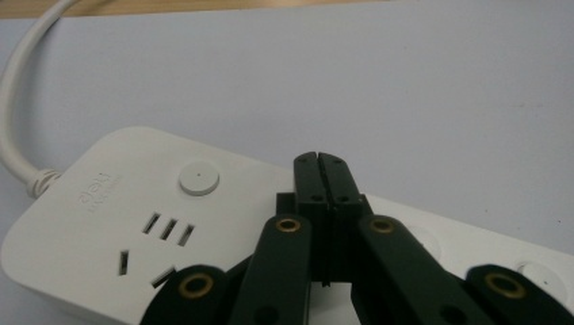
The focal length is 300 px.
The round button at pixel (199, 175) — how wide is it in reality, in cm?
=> 1.3 cm
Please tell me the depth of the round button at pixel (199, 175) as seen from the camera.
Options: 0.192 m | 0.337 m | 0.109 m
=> 0.109 m
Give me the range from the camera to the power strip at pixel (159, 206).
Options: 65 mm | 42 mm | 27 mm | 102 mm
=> 102 mm
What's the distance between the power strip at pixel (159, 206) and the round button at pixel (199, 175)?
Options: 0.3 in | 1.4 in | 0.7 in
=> 0.7 in
